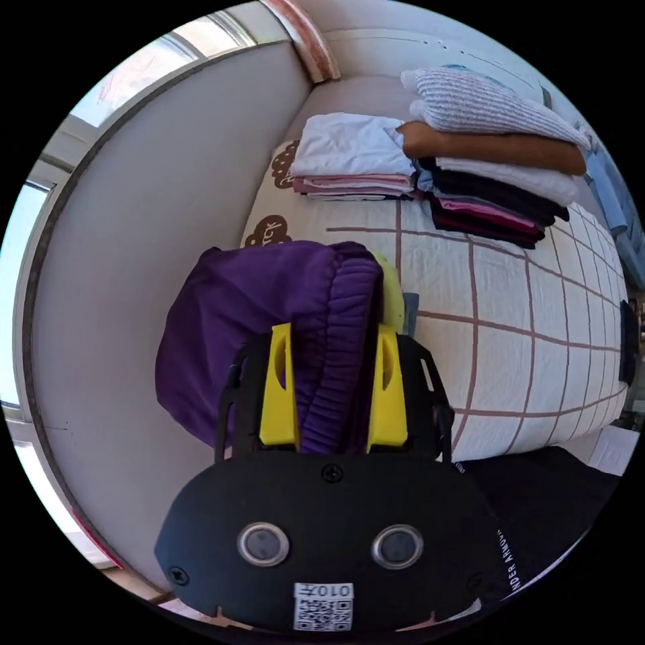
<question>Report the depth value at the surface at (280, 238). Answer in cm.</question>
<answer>52.2 centimeters.</answer>
